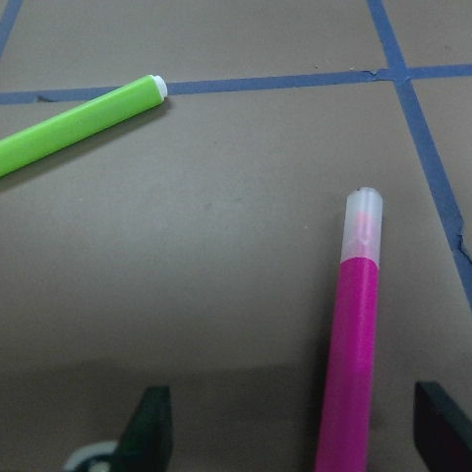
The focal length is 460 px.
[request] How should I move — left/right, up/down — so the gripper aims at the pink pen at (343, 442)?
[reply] right: 1.6 cm and down: 0.6 cm
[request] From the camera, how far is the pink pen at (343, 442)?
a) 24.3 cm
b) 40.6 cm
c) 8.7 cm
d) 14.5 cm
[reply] d
